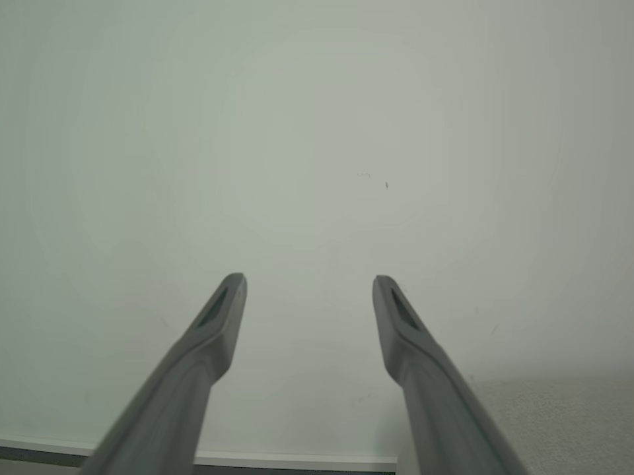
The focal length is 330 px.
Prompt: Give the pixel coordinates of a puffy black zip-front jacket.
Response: I can't find the puffy black zip-front jacket in this picture.

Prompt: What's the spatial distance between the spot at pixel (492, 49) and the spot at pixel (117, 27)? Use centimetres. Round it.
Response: about 54 cm

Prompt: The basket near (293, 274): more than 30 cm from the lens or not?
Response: I don't see the basket anywhere in the frame.

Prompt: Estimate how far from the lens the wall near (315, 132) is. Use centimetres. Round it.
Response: about 49 cm

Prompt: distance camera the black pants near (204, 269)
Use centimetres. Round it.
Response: I'd need a view that shows the black pants, and this one doesn't.

